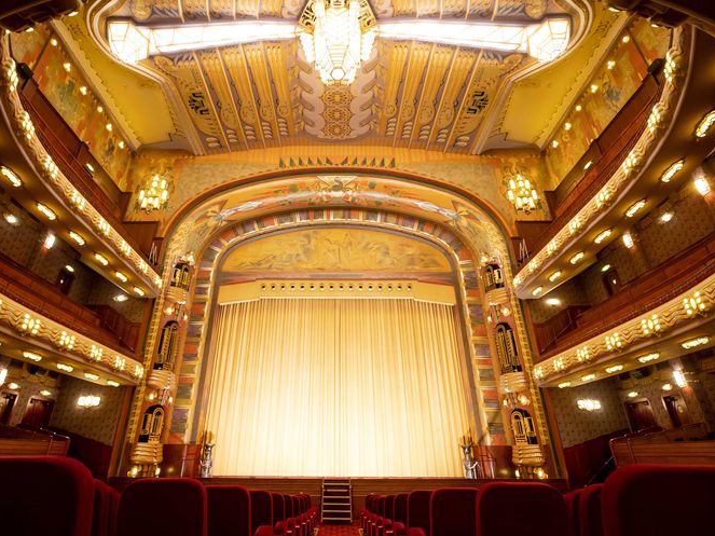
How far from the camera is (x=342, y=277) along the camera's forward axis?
1432 centimetres

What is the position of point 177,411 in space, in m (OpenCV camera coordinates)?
(-5.26, 4.18, 11.07)

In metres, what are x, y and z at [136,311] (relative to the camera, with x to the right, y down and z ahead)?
(-6.83, 1.33, 11.64)

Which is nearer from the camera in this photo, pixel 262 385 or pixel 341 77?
pixel 341 77

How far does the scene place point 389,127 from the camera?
42.2 ft

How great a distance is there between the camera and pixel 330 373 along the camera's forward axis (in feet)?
45.1

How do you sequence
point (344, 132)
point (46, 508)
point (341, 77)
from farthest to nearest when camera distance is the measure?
point (344, 132)
point (341, 77)
point (46, 508)

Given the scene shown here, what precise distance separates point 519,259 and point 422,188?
388 cm

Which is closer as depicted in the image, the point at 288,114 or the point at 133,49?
the point at 133,49

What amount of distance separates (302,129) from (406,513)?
37.9ft

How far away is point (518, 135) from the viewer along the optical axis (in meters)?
13.2

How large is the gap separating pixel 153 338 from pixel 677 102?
12.5 metres

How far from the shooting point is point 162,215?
1208 cm

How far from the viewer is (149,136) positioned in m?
12.5

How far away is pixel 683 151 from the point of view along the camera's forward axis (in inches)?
287

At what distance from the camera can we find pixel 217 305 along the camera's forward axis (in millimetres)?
13576

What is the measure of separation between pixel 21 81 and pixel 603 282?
1623 centimetres

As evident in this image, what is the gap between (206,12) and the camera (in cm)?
917

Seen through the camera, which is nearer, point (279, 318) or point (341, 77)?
point (341, 77)

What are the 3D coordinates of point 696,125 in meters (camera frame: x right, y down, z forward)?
(5.56, -2.34, 6.67)

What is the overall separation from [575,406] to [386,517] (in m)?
8.60

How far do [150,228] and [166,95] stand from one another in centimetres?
395

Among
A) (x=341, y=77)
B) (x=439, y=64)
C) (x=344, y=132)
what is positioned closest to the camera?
(x=341, y=77)
